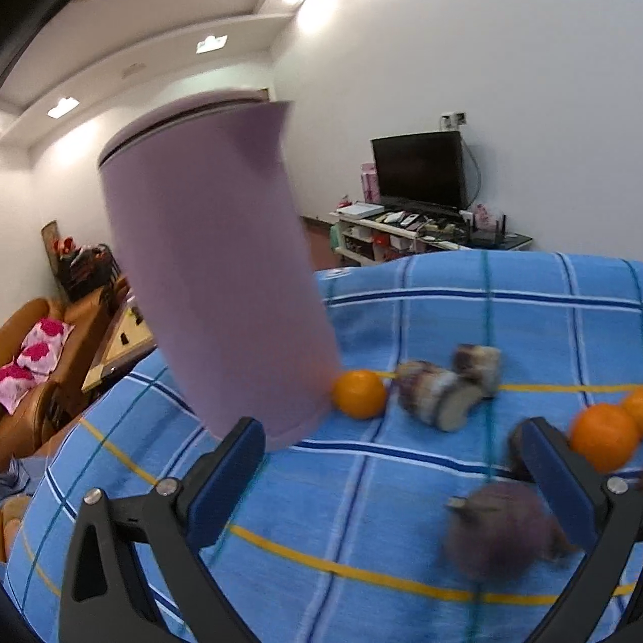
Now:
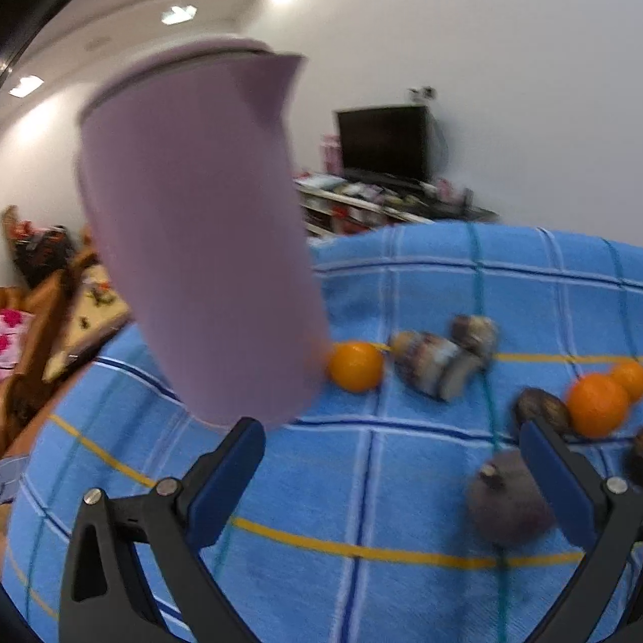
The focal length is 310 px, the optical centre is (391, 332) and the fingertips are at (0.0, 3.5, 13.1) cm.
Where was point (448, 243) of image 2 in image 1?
[460, 271]
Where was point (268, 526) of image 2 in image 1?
[259, 535]
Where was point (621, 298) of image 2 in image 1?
[640, 322]
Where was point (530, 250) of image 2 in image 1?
[544, 275]
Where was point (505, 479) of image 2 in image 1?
[477, 513]
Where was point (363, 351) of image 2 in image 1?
[365, 378]
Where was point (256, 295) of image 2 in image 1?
[259, 325]
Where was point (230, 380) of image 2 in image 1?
[238, 400]
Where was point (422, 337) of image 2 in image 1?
[422, 366]
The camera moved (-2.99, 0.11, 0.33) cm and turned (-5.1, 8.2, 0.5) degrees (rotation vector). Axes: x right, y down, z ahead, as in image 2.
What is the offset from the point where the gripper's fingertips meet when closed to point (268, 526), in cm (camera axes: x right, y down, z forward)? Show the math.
Same point in image 1: (259, 535)
Lens distortion: too large to triangulate
Depth by eye: about 13.7 cm
Right of the camera: about -6.8 cm
Down from the camera: about 10.7 cm
Offset = (right, down, depth) - fingertips = (-6.8, 10.7, 13.7) - (0.0, 3.5, 13.1) = (-6.8, 7.2, 0.6) cm
Would closing now pinch that exact spot? no
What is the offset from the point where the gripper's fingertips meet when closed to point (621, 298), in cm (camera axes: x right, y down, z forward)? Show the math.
Same point in image 1: (640, 322)
Lens distortion: too large to triangulate
Depth by eye: about 24.3 cm
Right of the camera: about 22.7 cm
Down from the camera: about -3.3 cm
Offset = (right, down, depth) - fingertips = (22.7, -3.3, 24.3) - (0.0, 3.5, 13.1) = (22.7, -6.8, 11.2) cm
Would closing now pinch that exact spot? no
